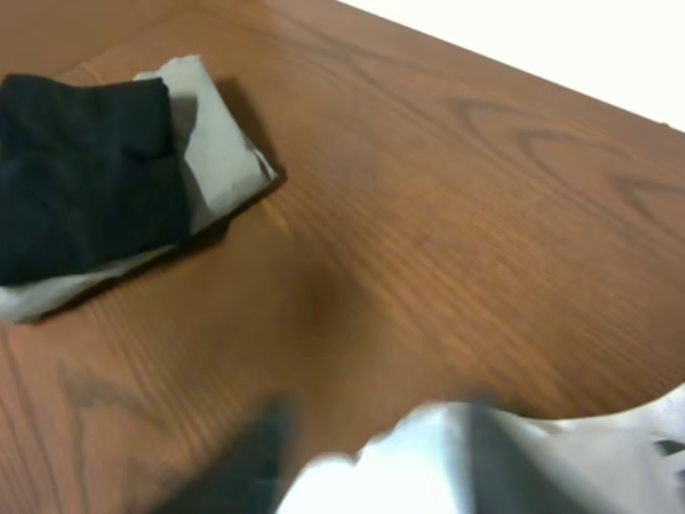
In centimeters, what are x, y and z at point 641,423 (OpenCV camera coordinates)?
(19.9, 11.1, 29.3)

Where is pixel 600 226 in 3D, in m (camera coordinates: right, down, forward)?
(0.230, -0.027, 0.396)

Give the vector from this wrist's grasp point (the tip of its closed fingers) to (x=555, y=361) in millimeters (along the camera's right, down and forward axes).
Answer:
(153, 44, 241)

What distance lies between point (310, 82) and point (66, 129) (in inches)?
11.02

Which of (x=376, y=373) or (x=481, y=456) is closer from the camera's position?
(x=481, y=456)

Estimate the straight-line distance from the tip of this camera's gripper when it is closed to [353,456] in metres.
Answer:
0.252

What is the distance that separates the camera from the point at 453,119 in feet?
1.665

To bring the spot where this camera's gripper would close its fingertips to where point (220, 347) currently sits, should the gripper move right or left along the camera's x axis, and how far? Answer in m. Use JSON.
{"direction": "left", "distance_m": 0.107}

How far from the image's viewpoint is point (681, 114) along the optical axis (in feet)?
1.418

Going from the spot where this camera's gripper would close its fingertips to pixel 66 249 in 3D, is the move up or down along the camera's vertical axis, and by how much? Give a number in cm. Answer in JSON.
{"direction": "up", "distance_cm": 4.1}

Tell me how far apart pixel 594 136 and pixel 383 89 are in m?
0.247

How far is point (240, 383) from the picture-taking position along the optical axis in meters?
0.371

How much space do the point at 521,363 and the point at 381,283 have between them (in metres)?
0.131

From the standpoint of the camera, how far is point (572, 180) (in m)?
0.431

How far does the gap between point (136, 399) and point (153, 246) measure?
127 mm

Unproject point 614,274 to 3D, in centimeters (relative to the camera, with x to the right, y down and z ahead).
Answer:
(22.5, 1.5, 36.7)

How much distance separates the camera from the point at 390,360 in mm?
360

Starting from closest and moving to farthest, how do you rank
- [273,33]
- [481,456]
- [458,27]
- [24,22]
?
[481,456], [458,27], [273,33], [24,22]

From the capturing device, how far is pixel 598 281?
0.366 m

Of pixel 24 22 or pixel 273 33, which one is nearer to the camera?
pixel 273 33

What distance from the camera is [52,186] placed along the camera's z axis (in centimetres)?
39.3

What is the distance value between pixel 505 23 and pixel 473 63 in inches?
2.32

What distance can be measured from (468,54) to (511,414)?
1.472 ft

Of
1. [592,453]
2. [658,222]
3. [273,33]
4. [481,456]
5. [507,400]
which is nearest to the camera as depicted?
[481,456]

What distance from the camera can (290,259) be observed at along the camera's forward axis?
434mm

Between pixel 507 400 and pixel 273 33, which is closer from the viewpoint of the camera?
pixel 507 400

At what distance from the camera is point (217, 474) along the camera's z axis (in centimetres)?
6.3
